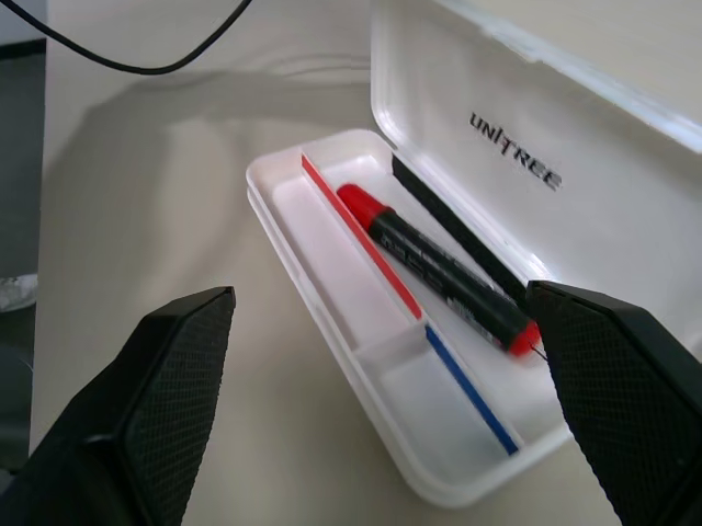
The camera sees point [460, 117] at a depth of 214 millimetres.
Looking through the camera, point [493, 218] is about 217 millimetres away.
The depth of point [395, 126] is 270 millimetres.
